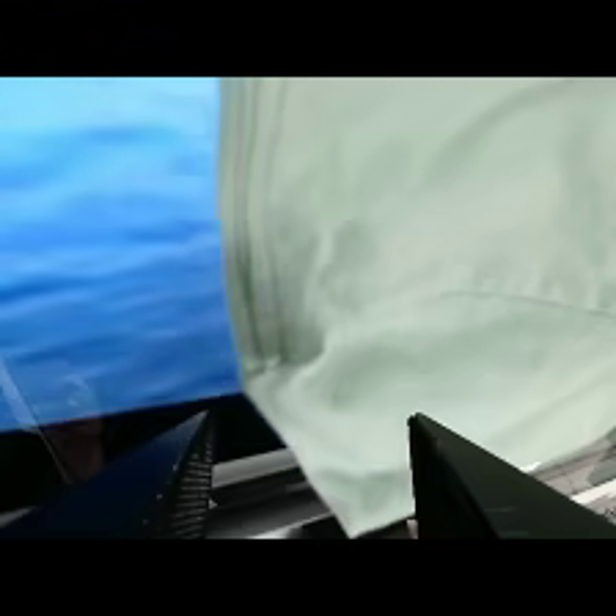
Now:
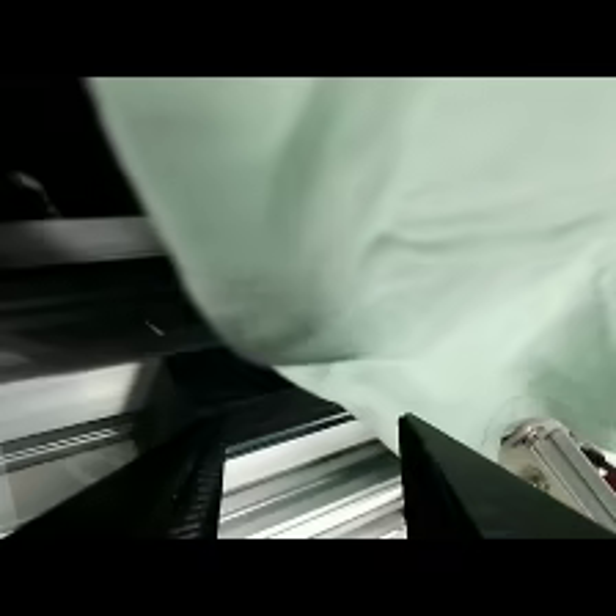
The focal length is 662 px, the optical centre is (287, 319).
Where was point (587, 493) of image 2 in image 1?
out of view
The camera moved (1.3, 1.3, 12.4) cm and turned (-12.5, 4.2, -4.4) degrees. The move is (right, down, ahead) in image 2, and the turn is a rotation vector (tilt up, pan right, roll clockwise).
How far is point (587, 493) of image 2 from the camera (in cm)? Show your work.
Same point in image 1: out of view, so can't triangulate
Depth by eye ≈ 37.1 cm
